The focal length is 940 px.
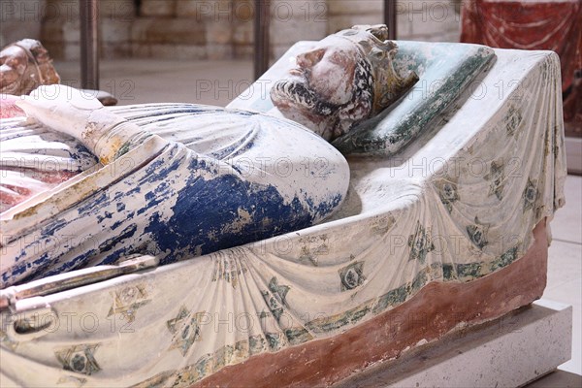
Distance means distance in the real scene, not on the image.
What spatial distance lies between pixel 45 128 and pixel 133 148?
0.38 m

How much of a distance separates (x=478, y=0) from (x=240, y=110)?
436 cm

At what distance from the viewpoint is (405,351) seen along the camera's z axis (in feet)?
10.0

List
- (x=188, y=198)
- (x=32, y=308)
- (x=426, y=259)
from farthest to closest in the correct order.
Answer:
(x=426, y=259) > (x=188, y=198) > (x=32, y=308)

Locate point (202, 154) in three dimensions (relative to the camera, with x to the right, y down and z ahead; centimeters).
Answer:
(-25, -11, 263)

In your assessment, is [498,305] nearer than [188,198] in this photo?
No

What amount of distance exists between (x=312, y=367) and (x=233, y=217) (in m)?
0.52

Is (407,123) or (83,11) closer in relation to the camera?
(407,123)

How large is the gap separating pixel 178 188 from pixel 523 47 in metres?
4.90

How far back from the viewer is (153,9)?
10609mm

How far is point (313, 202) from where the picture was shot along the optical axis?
2.83 metres

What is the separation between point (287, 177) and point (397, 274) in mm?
479

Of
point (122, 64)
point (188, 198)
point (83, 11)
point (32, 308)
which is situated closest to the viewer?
point (32, 308)

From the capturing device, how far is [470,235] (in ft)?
10.4

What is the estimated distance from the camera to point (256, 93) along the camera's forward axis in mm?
3613

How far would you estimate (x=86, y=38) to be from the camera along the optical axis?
5.55 m

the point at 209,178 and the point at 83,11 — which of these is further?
the point at 83,11

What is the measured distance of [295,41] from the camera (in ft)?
31.4

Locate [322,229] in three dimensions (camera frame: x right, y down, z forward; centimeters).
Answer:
(9, 10, 266)

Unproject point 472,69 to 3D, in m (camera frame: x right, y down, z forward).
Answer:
(0.66, -0.45, 3.40)

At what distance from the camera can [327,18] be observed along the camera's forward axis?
9438 mm

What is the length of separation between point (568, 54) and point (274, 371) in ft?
15.5

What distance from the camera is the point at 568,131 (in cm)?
681
